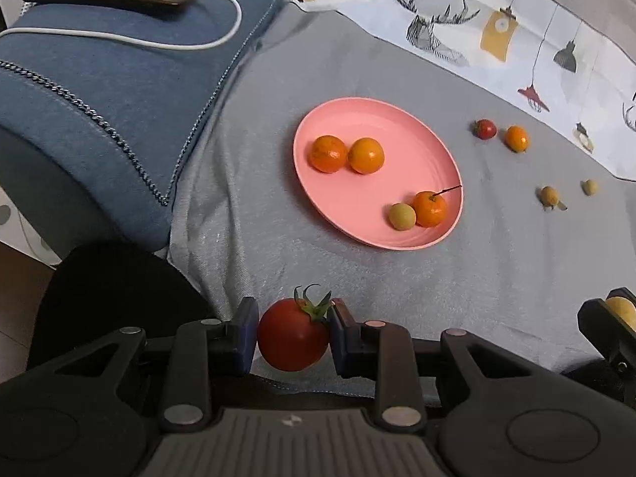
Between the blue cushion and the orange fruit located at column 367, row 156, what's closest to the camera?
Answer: The blue cushion
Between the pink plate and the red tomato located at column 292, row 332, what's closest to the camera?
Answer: The red tomato
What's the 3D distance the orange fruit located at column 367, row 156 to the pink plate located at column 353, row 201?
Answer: 4.9 centimeters
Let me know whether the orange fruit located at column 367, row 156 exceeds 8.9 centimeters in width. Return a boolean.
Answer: False
